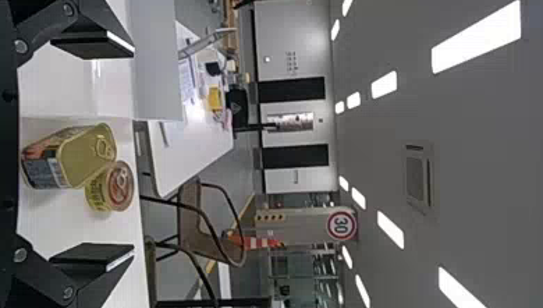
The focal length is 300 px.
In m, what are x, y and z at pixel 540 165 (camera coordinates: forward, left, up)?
(1.967, -1.766, -0.073)

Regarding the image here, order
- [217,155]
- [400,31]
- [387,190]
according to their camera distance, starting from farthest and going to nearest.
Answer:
[387,190] → [400,31] → [217,155]

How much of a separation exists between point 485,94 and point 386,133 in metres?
2.359

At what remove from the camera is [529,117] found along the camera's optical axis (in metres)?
2.028

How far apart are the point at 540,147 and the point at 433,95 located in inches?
57.07

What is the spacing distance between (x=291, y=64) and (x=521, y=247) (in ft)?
21.808

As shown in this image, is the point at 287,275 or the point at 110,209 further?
the point at 287,275

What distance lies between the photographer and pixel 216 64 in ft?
4.714

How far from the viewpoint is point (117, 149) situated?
1.635 feet

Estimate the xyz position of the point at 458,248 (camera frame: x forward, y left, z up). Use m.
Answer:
(2.964, -1.841, -0.932)

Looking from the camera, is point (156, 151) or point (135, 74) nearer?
point (135, 74)

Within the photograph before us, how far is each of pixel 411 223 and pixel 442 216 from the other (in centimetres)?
85.1

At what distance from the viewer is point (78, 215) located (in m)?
0.404

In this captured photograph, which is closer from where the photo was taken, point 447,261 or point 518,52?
point 518,52

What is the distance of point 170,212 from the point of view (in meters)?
2.755

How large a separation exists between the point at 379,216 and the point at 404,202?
3.862 ft

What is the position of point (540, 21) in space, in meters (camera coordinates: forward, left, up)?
(1.911, -1.723, 0.848)

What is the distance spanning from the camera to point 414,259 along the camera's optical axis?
4.059 meters

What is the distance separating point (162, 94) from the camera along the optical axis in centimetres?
56.9

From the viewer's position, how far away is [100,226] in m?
0.449

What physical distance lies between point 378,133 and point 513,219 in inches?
121.64

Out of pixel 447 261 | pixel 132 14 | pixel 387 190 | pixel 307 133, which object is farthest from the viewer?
pixel 307 133

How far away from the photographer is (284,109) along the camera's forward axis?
8117 millimetres
